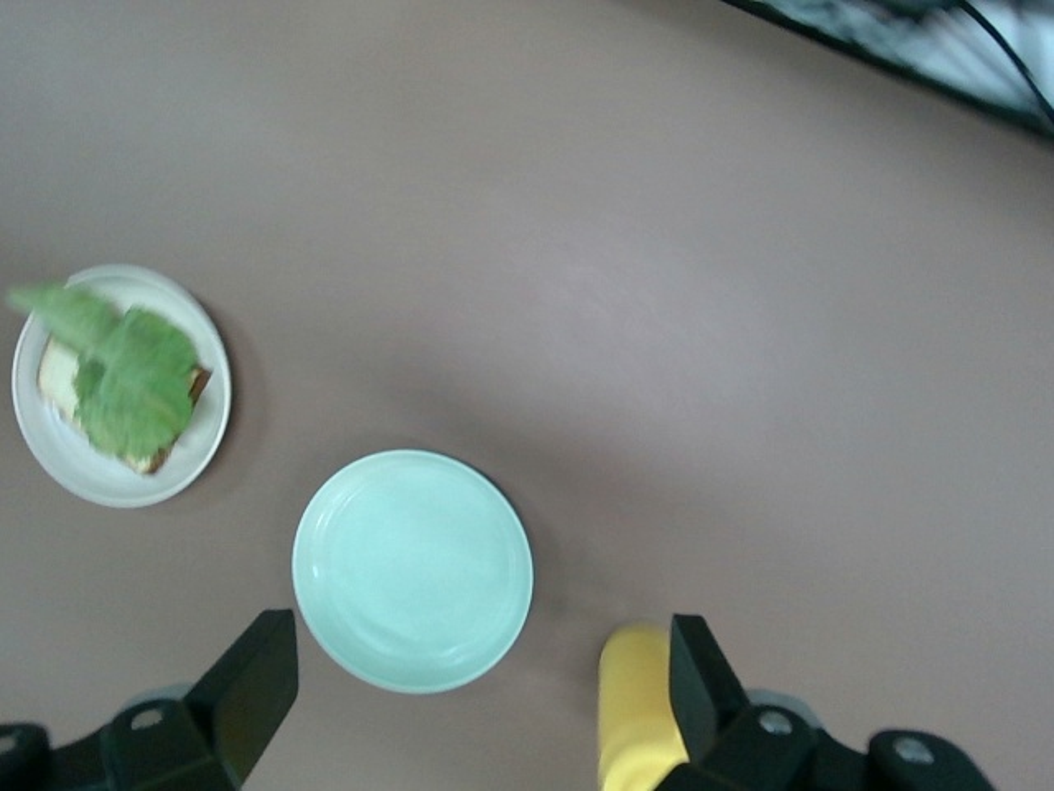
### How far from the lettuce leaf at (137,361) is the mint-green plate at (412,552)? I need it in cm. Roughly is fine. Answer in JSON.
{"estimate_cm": 28}

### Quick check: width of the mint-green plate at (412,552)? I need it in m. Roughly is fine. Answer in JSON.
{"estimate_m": 0.20}

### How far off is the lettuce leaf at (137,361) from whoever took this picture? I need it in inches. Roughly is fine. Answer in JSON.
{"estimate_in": 21}

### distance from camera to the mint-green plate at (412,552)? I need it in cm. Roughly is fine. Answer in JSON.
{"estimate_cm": 53}

